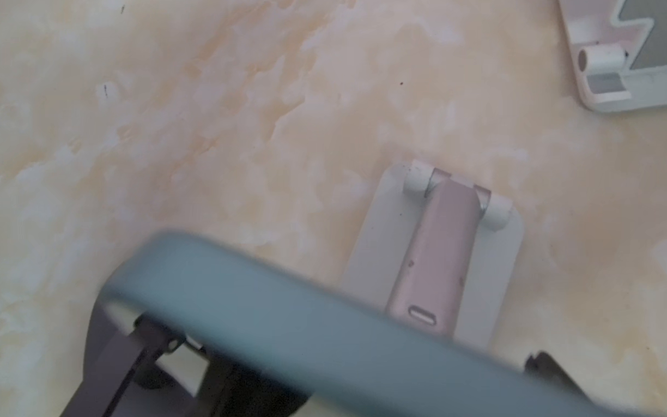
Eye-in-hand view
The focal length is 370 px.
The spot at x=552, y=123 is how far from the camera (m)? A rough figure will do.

0.16 metres

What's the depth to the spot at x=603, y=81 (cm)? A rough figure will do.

14 centimetres

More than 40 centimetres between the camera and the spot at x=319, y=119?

No

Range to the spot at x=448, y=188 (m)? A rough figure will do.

0.14 metres

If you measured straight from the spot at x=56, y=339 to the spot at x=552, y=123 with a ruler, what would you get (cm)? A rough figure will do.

26 centimetres

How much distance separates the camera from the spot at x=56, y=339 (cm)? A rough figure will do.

21 centimetres

